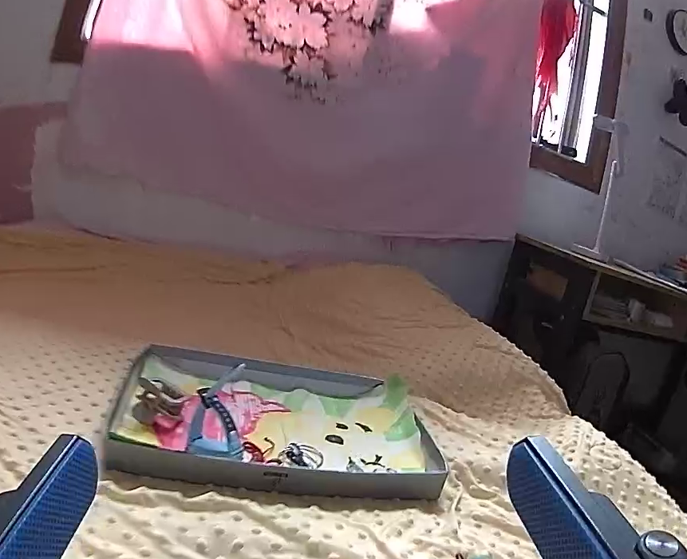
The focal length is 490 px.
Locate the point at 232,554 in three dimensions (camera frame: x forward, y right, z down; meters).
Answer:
(0.337, -0.084, 0.217)

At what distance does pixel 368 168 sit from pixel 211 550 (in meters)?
1.146

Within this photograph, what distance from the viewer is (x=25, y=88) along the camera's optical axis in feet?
3.601

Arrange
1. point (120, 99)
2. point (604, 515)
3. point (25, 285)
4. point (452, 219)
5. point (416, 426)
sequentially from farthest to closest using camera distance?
1. point (452, 219)
2. point (120, 99)
3. point (25, 285)
4. point (416, 426)
5. point (604, 515)

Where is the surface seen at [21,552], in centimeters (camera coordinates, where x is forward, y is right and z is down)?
(6.3, -5.6, 4.8)

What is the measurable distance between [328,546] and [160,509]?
0.145 m

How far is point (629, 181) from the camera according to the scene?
156.8cm

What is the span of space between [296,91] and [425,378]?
856 millimetres

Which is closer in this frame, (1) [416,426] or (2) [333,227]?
(1) [416,426]

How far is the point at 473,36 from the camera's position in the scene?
1.326 metres

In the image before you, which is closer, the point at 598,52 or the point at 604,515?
the point at 604,515

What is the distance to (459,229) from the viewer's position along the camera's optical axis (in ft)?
4.657

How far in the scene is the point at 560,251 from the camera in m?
1.226

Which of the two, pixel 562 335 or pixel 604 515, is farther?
pixel 562 335

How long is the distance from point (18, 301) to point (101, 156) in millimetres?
573

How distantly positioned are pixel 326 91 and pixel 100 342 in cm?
93.7

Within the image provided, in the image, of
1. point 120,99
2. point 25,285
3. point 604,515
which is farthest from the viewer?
point 120,99

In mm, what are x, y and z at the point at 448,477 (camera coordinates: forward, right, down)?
(511, 120, 220)

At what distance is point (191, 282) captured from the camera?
46.12 inches

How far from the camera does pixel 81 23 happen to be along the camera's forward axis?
42.90 inches

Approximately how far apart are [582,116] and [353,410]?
1.433 meters

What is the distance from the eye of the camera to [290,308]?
111.8 cm

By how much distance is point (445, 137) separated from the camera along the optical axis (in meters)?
1.362
